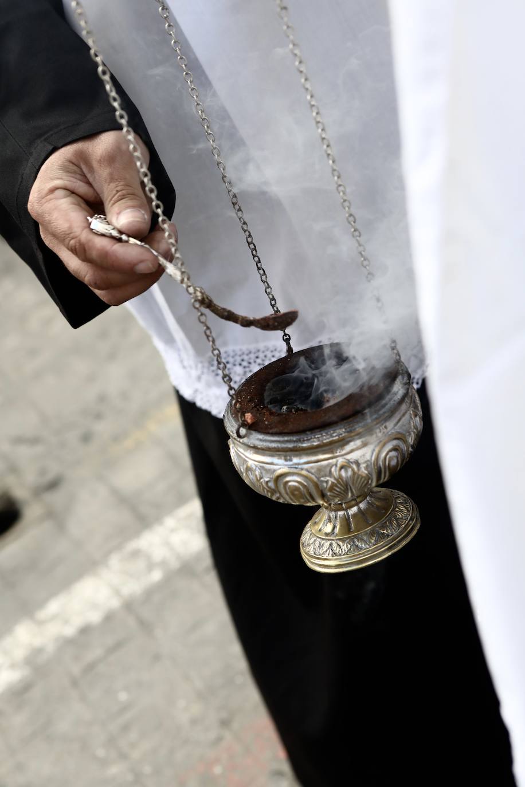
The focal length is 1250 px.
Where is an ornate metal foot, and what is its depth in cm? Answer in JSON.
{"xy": [359, 530], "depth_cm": 76.1}
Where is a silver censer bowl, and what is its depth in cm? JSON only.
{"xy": [333, 463], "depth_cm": 71.9}
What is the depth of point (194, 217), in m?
0.926
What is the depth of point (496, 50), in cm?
61.7
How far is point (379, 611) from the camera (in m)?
1.084
